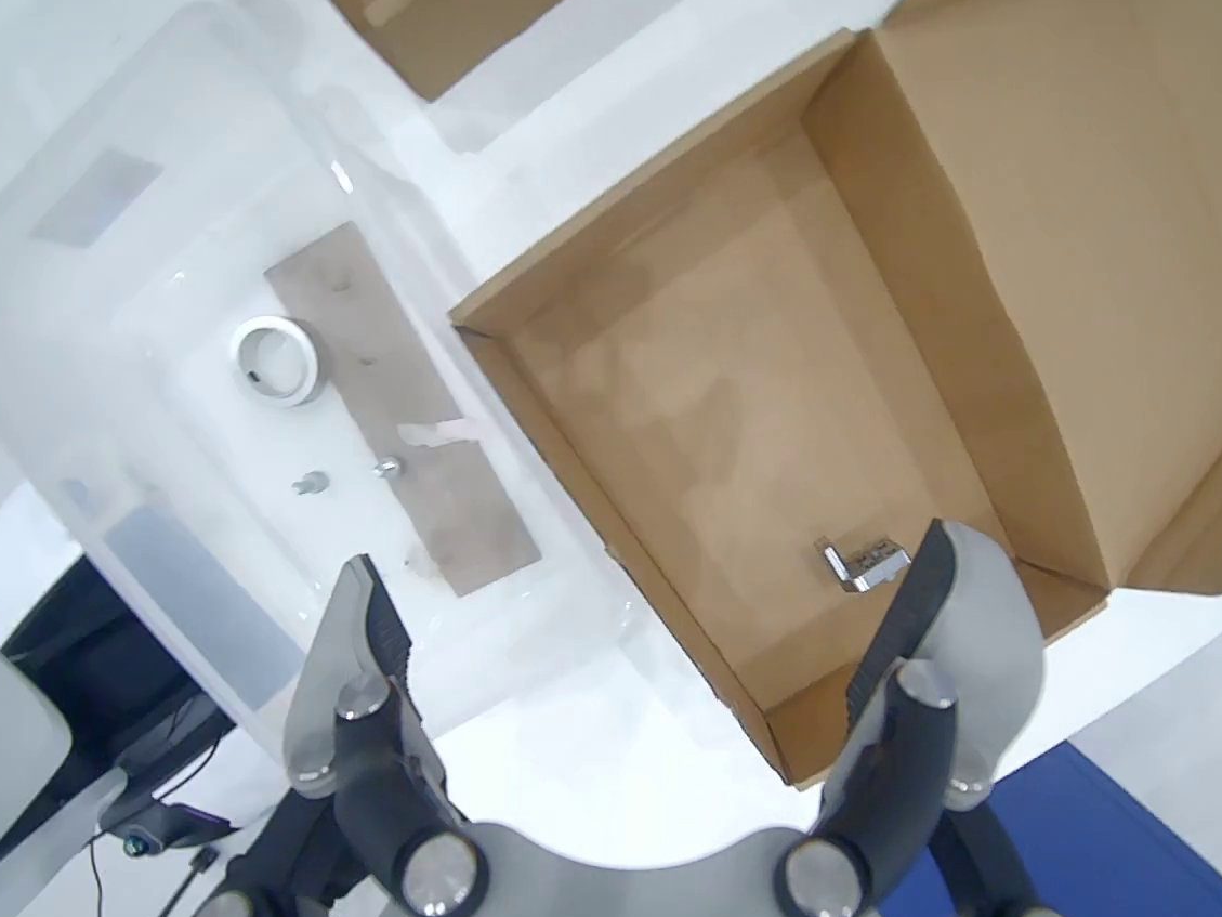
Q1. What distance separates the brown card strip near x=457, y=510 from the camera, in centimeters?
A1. Approximately 31.6 cm.

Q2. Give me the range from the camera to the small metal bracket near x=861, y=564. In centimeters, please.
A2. Approximately 32.1 cm.

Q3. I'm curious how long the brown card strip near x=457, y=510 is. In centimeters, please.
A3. Approximately 21.8 cm.

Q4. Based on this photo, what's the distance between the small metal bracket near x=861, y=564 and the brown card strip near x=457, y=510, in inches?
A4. Approximately 9.9 in.

